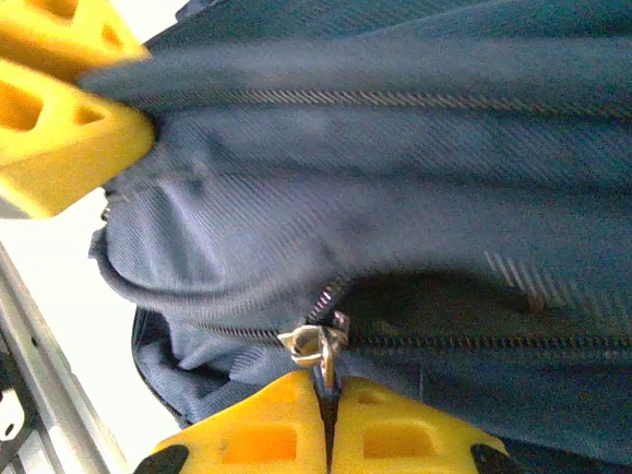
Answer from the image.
Tell me how far into the scene point column 394, row 238 sits, measured from the camera.
[A] 13.9 cm
[B] 9.2 cm
[B]

Estimate the true distance between point column 40, row 469 and point column 50, row 175.
[A] 21.4 cm
[B] 30.5 cm
[B]

Guess how far point column 50, row 175 is from the lens.
[A] 5.0 cm
[B] 19.0 cm
[C] 37.2 cm
[D] 9.8 cm
[D]

Measured from the camera, is point column 58, row 4 farther than point column 86, row 307?
[A] Yes
[B] No
[B]

Point column 40, row 469 — depth?
[A] 7.0 cm
[B] 18.7 cm
[C] 30.4 cm
[D] 11.5 cm
[C]

For the log: distance between point column 58, row 4 and point column 78, row 178?
[A] 8.2 cm
[B] 4.5 cm
[C] 2.4 cm
[D] 15.2 cm
[B]

Not the pixel distance, the real one: how far is point column 394, row 238 from point column 326, row 375?
[A] 3.2 cm
[B] 1.5 cm
[C] 0.7 cm
[A]

